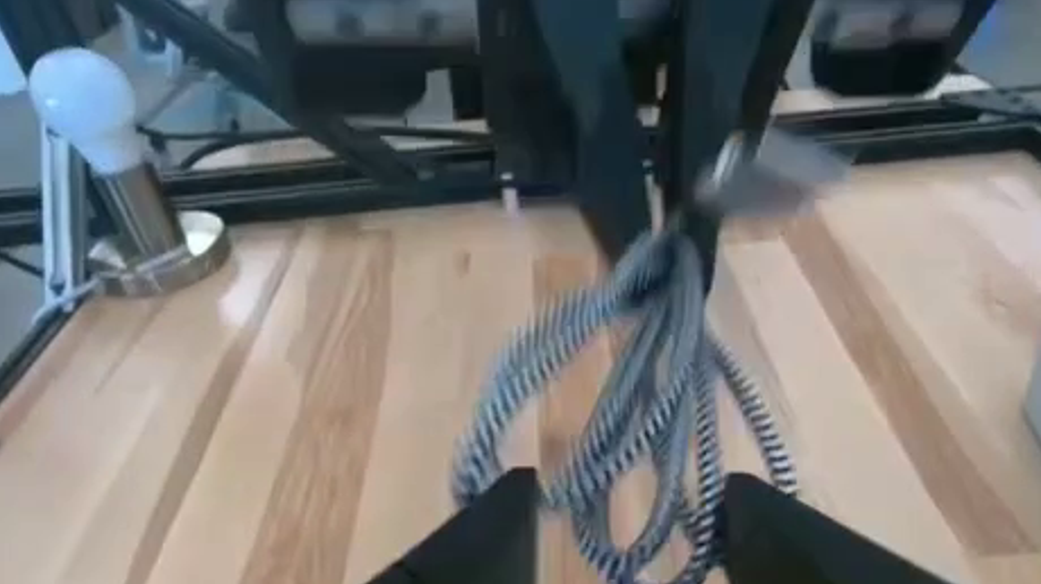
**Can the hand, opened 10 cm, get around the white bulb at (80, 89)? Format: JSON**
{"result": true}

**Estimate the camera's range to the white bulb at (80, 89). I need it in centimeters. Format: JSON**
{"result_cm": 46.9}

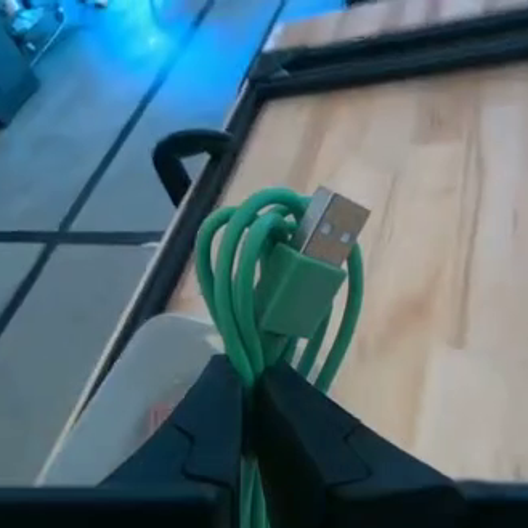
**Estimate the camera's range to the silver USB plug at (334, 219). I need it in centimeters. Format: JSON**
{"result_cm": 9.6}

